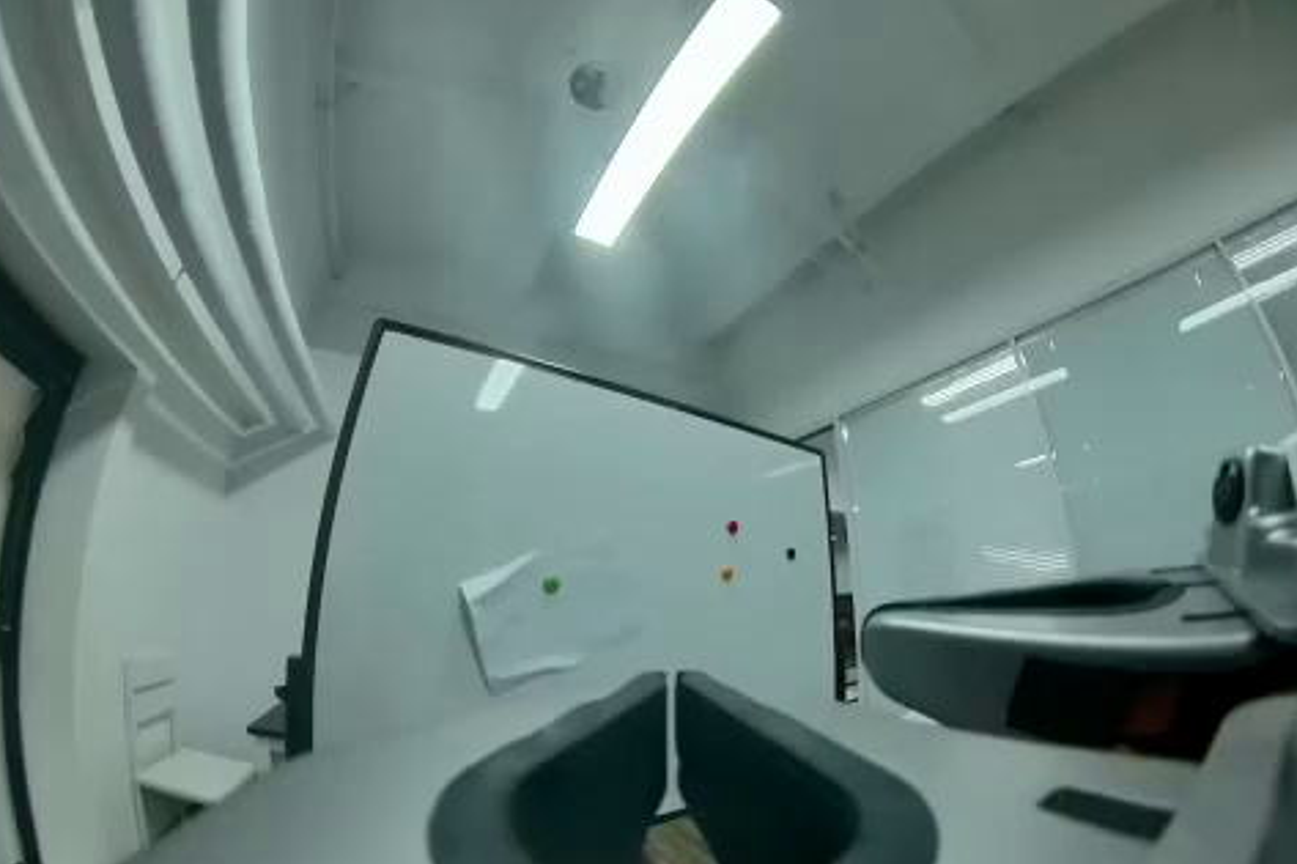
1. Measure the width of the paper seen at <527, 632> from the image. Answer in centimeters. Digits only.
21.0
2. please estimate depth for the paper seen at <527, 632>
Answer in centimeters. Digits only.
64.6
